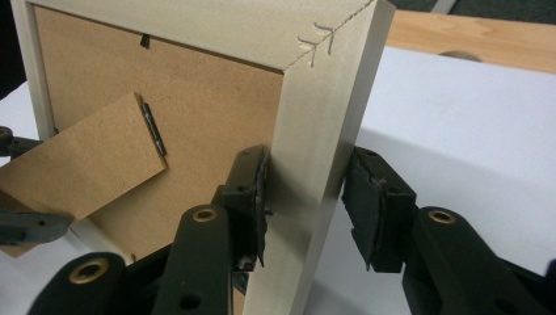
[request] What's the distance from my viewpoint to the spot at (454, 47) (cm)? Round it. Format: JSON
[reply] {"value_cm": 31}
[request] How far does the spot at (501, 74) sit from the spot at (460, 66) (cm)? Round it. Format: JSON
[reply] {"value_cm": 3}
[request] Given 3 centimeters, is the stapled corner joint at (317, 40) nearer the camera than that? Format: JSON
[reply] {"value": false}
[request] Depth of the spot at (501, 74) from the viewer (cm)? Round it. Format: JSON
[reply] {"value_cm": 25}
[request] How much distance lies between the spot at (420, 89) and the stapled corner joint at (317, 40), point to point (cm)? Round it. Format: JSON
[reply] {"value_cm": 22}
[request] nearer the camera? the spot at (148, 116) or the spot at (546, 169)
Format: JSON
[reply] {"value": "spot at (148, 116)"}
